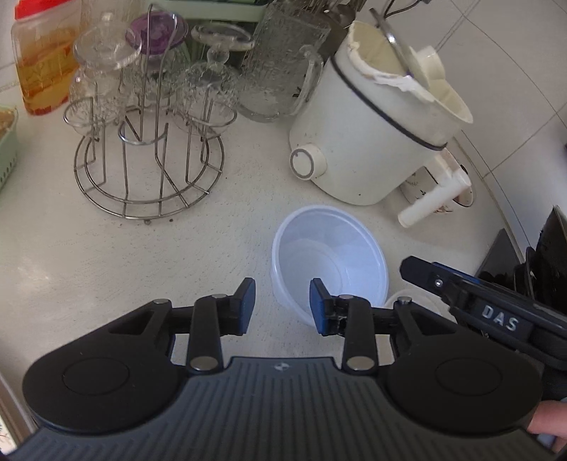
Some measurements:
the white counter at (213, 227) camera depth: 0.250 metres.
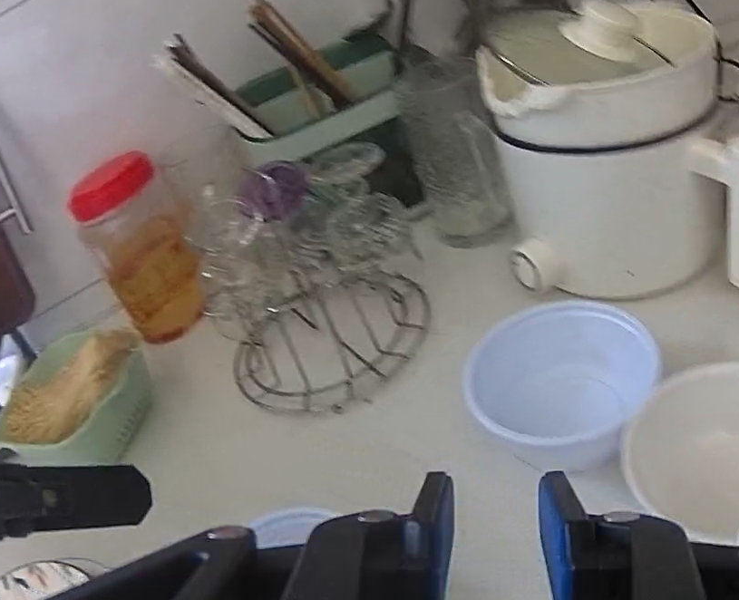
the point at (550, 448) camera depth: 0.348 metres.
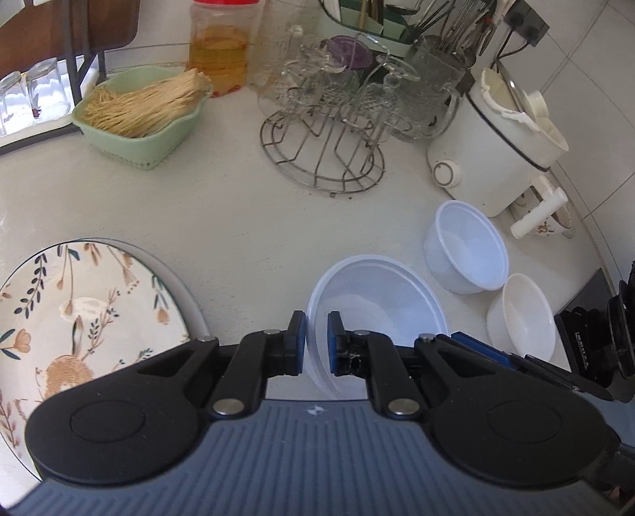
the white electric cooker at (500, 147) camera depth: 0.316 metres.
